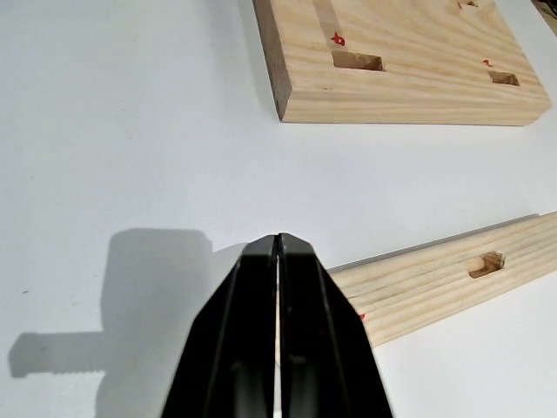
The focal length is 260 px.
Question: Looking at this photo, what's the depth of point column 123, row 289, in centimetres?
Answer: I'd estimate 11.3 cm.

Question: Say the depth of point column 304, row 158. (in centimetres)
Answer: Depth: 16.0 cm.

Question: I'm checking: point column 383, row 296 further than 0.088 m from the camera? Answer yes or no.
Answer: Yes.

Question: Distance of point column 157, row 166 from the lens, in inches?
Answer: About 5.3 in from the camera.

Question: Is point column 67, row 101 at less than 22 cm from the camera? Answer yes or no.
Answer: Yes.

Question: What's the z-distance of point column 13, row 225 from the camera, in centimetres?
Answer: Somewhere near 11.0 cm.

